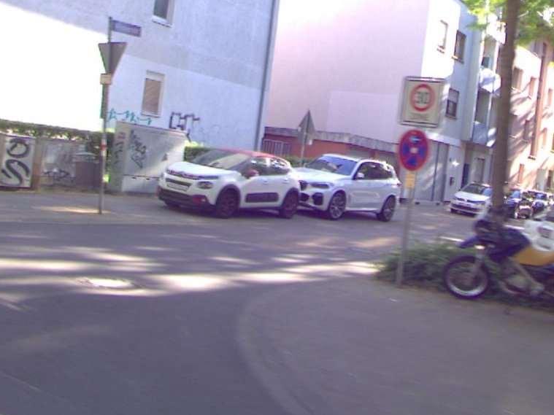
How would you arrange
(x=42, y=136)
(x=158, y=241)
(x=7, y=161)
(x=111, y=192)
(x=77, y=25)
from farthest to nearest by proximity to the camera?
1. (x=77, y=25)
2. (x=111, y=192)
3. (x=42, y=136)
4. (x=7, y=161)
5. (x=158, y=241)

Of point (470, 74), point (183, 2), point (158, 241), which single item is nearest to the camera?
point (158, 241)

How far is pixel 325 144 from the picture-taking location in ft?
91.9

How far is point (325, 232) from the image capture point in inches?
665

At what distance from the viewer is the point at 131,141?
17256mm

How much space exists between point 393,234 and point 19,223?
34.4 ft

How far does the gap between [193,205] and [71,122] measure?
20.4 feet

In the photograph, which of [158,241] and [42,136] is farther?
[42,136]

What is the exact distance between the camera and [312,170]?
20618mm

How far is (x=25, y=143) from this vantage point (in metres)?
14.9

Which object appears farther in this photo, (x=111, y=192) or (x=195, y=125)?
(x=195, y=125)

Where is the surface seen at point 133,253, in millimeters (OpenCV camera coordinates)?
(-1970, 601, 10162)

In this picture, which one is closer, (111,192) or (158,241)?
(158,241)

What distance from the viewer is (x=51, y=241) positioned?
10052 mm

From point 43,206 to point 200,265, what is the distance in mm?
4837

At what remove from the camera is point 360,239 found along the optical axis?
16524 millimetres

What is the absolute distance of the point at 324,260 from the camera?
40.6ft

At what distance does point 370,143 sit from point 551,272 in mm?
20602

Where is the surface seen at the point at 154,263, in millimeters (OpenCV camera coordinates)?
(-1558, 686, 9445)

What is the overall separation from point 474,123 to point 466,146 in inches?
59.3

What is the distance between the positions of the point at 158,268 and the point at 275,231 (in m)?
6.50

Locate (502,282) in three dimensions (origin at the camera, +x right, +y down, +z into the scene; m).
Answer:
(2.95, 0.94, 9.29)

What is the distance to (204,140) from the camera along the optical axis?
80.3ft
